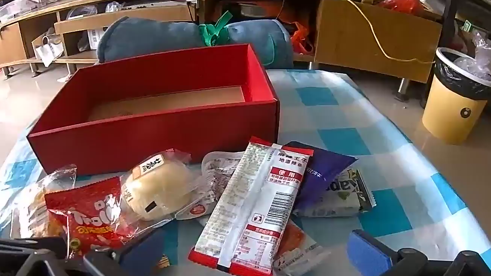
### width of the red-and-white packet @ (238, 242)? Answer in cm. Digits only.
5.6

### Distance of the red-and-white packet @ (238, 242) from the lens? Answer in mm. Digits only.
193

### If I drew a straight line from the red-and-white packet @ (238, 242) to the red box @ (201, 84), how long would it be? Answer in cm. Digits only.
30.3

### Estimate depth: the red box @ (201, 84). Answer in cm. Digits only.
42.2

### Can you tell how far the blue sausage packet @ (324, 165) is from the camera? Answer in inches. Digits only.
9.7

